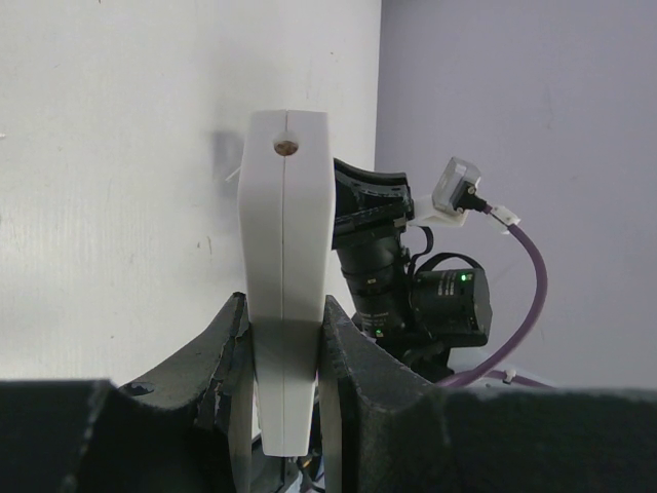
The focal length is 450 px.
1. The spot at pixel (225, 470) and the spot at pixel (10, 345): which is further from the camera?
The spot at pixel (10, 345).
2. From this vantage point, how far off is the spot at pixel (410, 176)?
About 876 mm.
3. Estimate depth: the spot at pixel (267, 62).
About 477 mm.
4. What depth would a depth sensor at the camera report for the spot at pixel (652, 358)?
About 749 mm.
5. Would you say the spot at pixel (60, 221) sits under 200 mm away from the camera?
No.
